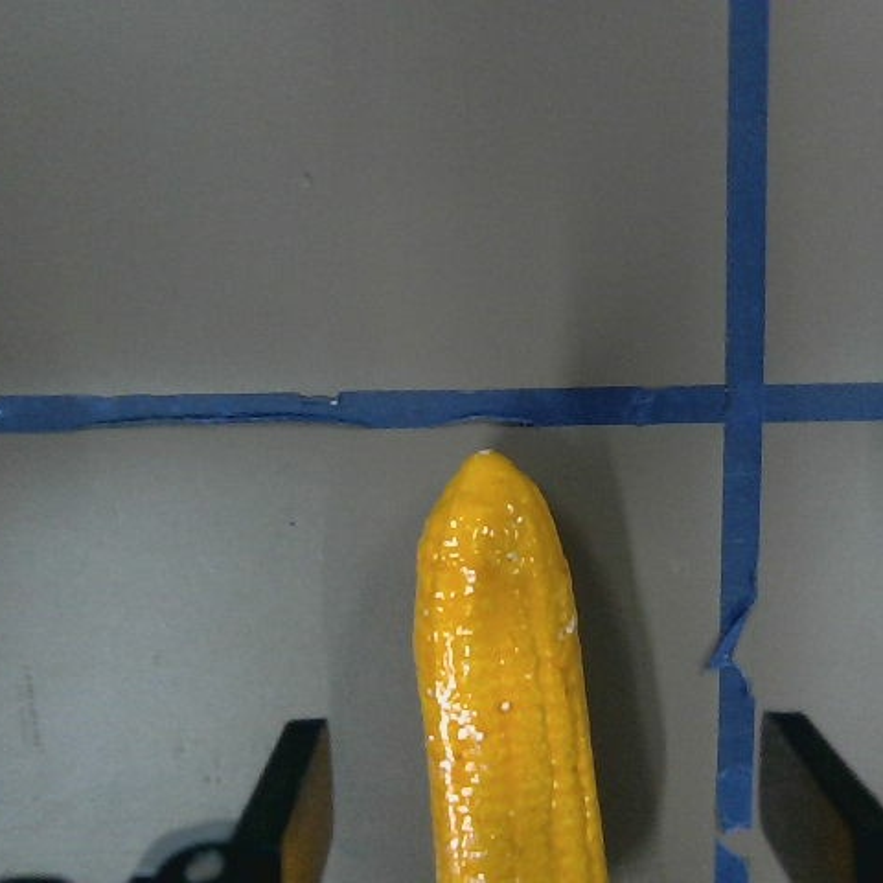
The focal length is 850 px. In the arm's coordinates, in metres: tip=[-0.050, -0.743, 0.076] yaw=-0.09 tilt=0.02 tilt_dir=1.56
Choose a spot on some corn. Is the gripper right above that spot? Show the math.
Corn: at (510, 681)
Spot straight below the gripper: (532, 685)
Error right in the image ≈ -0.005 m
Error up in the image ≈ 0.001 m
Image right, in the arm's axes = (cos(yaw), sin(yaw)) = (cos(-0.09), sin(-0.09)) = (0.996, -0.090)
Image up, in the arm's axes = (-sin(yaw), cos(yaw)) = (0.090, 0.996)
Move = error right * image right + error up * image up = -0.005 * (0.996, -0.090) + 0.001 * (0.090, 0.996) = (-0.005, 0.001) m
New position = tip + move = (-0.050, -0.743) + (-0.005, 0.001) = (-0.055, -0.742) m
Length of the move = sqrt((-0.005)^2 + 0.001^2) = 0.005 m
Lined up (within 0.02 m)? 0.005 < 0.02, so yes
